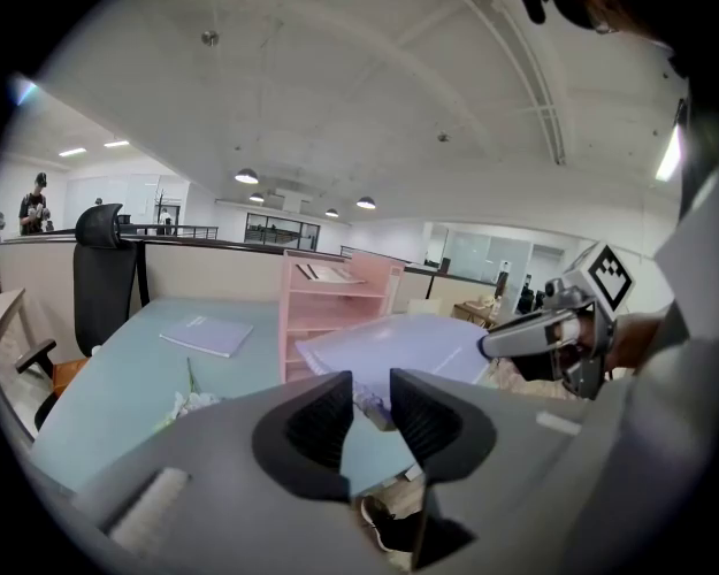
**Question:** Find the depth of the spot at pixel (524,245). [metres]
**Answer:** 3.37

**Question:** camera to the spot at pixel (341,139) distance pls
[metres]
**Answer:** 3.03

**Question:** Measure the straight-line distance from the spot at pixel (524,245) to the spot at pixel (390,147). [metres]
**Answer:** 4.11

